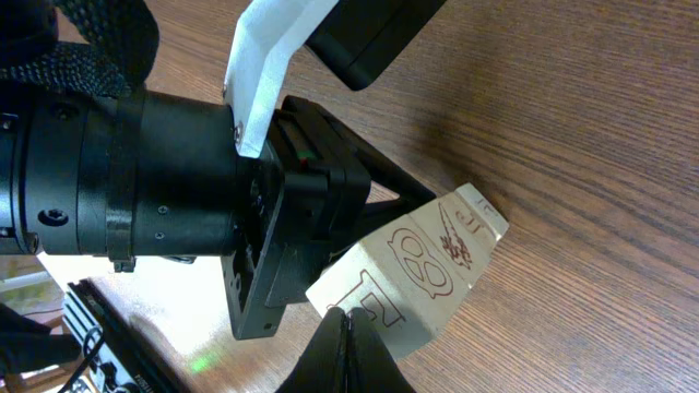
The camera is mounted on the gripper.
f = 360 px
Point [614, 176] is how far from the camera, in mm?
Around 161 mm
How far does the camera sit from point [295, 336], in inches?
Around 10.9 in
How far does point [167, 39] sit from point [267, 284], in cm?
Around 31.5 cm
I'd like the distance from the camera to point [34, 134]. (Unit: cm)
Around 9.4 cm
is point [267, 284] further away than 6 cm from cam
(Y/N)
Y
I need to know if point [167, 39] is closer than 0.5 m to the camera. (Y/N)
Y
